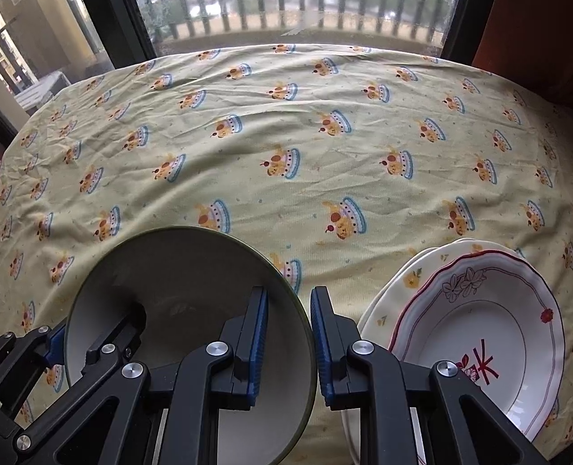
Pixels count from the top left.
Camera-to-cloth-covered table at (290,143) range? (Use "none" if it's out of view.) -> 0.269 m.
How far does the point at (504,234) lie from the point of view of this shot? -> 0.219 m.
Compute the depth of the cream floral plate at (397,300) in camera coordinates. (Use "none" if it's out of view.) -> 0.165 m.
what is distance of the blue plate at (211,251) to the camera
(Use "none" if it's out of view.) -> none
